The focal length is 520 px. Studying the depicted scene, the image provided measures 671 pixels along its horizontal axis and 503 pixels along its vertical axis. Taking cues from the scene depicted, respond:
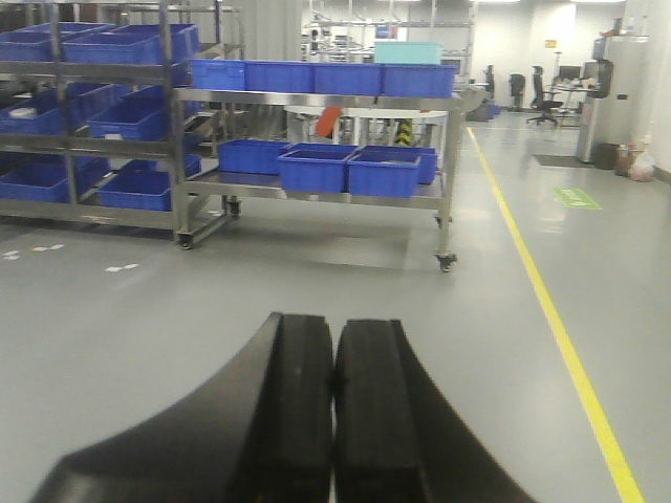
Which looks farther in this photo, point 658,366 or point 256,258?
point 256,258

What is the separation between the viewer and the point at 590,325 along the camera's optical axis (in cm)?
208.8

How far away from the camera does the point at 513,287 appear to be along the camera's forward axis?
7.913 ft

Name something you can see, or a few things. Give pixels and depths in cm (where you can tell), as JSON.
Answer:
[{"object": "moulded plastic bins", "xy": [350, 170], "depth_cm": 251.4}, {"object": "yellow-and-black striped panel", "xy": [405, 133]}, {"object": "steel wheeled racks", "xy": [316, 99], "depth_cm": 247.5}]

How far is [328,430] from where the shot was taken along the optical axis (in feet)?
0.272

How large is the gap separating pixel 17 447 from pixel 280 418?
1715 mm

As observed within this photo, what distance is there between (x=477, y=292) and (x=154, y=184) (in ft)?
6.297

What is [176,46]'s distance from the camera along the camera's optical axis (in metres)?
2.742

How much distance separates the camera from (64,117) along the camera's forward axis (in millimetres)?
2786

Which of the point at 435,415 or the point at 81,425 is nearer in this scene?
the point at 435,415

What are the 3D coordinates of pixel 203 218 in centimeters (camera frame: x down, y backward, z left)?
(-6.3, -315.6, 72.4)

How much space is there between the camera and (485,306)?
2.225m

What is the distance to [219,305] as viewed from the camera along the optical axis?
2.220 meters

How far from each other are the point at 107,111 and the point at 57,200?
0.584 meters

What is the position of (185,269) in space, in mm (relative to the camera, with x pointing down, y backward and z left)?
(203, -2563, 681)

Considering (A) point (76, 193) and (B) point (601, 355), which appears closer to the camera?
(B) point (601, 355)

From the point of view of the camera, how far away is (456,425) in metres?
0.082

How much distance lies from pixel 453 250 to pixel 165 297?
1516 mm
